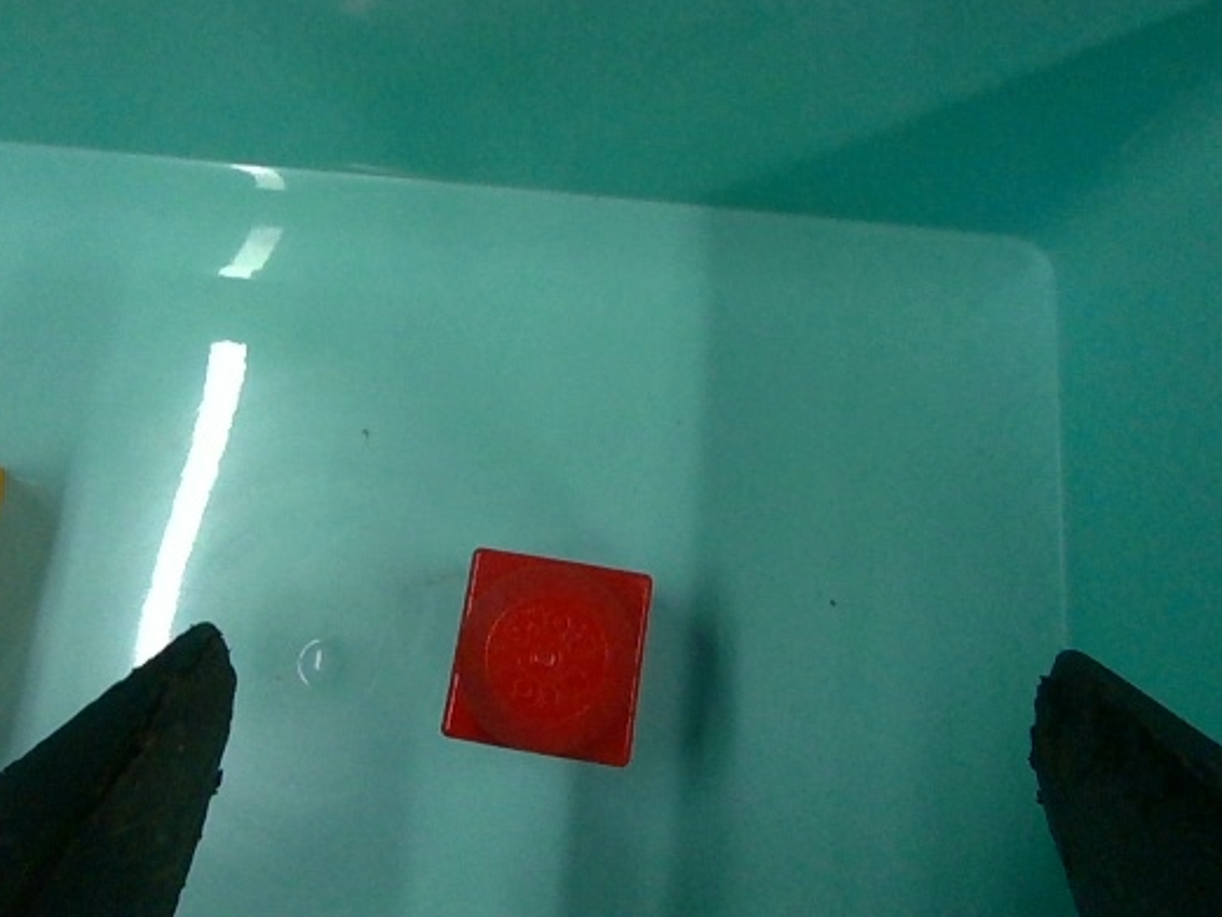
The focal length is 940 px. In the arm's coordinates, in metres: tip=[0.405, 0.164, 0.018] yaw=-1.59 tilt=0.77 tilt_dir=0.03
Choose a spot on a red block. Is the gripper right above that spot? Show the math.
Red block: pixel (547, 655)
Spot straight below the gripper: (613, 595)
Offset right in the image ≈ -0.010 m
Offset up in the image ≈ -0.008 m
Image right, in the arm's axes = (cos(yaw), sin(yaw)) = (cos(-1.59), sin(-1.59)) = (-0.019, -1.000)
Image up, in the arm's axes = (-sin(yaw), cos(yaw)) = (1.000, -0.019)
Move = offset right · image right + offset up · image up = -0.010 · (-0.019, -1.000) + (-0.008) · (1.000, -0.019) = (-0.008, 0.010) m
Target = tip + move = (0.405, 0.164) + (-0.008, 0.010) = (0.397, 0.174) m
Distance to move = √((-0.008)² + 0.010²) = 0.013 m
Lined up (within 0.02 m)? 0.013 < 0.02, so yes
